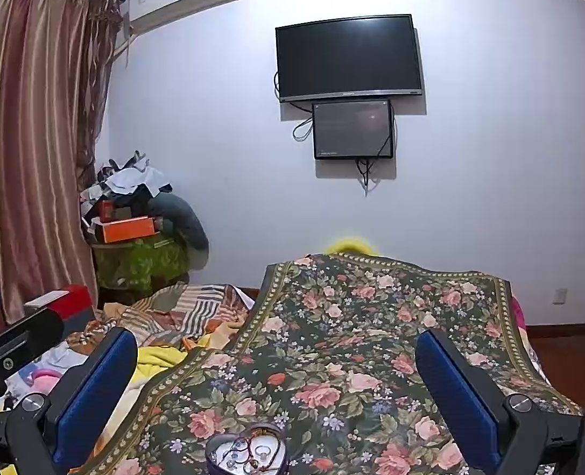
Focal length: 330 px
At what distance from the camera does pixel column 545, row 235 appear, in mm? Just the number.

1377

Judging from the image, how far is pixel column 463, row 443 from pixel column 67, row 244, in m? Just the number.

2.055

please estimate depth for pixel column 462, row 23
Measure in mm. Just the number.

1283

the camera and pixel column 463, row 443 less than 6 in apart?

yes

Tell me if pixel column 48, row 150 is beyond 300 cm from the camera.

no

